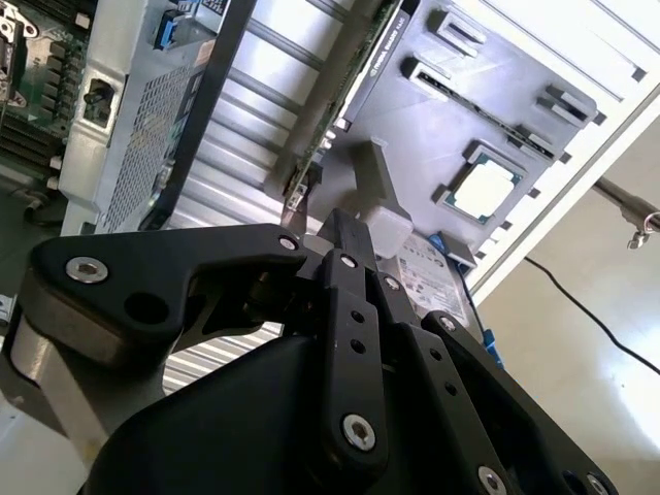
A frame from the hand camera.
Need depth of the spot at pixel x=222, y=215 from the camera. A rough figure will do.
0.40 metres
Estimate the distance that separates the spot at pixel x=222, y=215 and the spot at pixel x=87, y=241. A rough figure will do.
0.33 metres
The spot at pixel x=87, y=241 — depth? A rough figure will do.
0.07 metres
Check: the spot at pixel x=552, y=337 nearer than 3 metres to camera? Reply YES or NO.
YES
nearer the camera? the spot at pixel x=257, y=89 or the spot at pixel x=78, y=388
the spot at pixel x=78, y=388
Distance from camera: which is greater, the spot at pixel x=139, y=56 or the spot at pixel x=373, y=388?
the spot at pixel x=139, y=56
If I drew a straight line from the spot at pixel x=78, y=388 to the spot at pixel x=373, y=388, how long would it be? A rough figure will do.
0.05 metres
